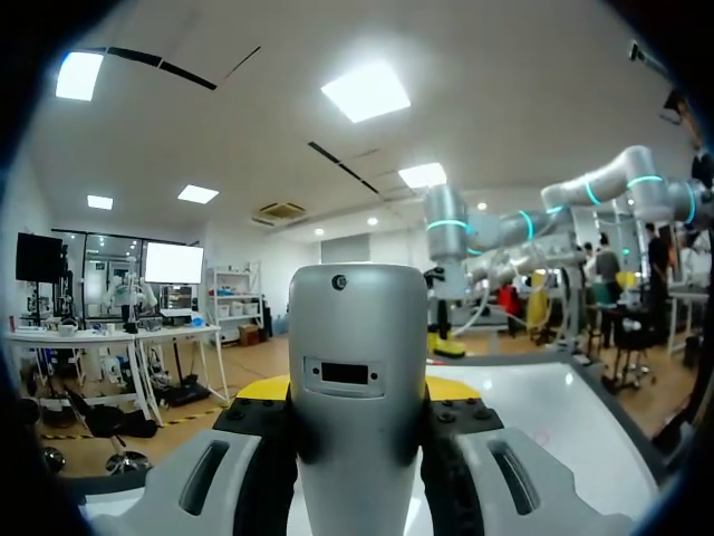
What is the distance between the camera and the probe located at (357,336)? Roughly is fine. Spell it out. Answer: seven centimetres
Does the surface at (218,147) sit beyond the 90 centimetres mark from the camera? True or false? Answer: true
How far away from the viewer does the surface at (287,179) sit? Roughly is fine. Spell it out. Answer: three hundred seven centimetres
For this image, is the surface at (199,256) less than 300 centimetres away from the camera? True or false? Answer: true
Which is at less depth: the surface at (409,89) or the surface at (235,160)? Answer: the surface at (409,89)
Measure how far the surface at (409,89) and the probe located at (357,336) are from each other. Roughly is fine. Spell it out. Answer: two hundred twenty-four centimetres
how far away is the surface at (518,159) from the camera in this shot
Roughly is fine. Spell it out. Answer: two hundred forty-four centimetres
How far off is the surface at (360,163) from the surface at (518,159)? Roughly is fine. Spell it out. Answer: two hundred twenty-one centimetres
